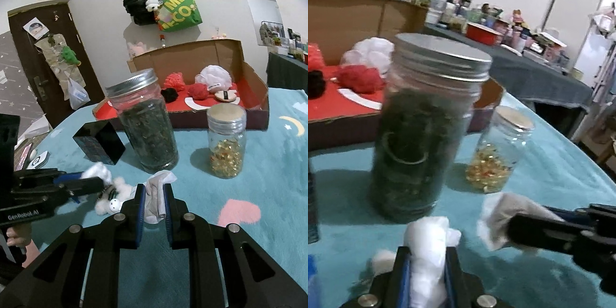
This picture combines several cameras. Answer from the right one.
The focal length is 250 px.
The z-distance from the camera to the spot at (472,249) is 176 millimetres.
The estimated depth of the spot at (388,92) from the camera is 135 millimetres.
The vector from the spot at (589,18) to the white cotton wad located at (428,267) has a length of 2056 millimetres.
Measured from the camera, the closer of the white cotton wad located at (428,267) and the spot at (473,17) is the white cotton wad located at (428,267).
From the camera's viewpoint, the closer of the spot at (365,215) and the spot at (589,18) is the spot at (365,215).
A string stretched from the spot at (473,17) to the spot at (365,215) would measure 1451 millimetres.
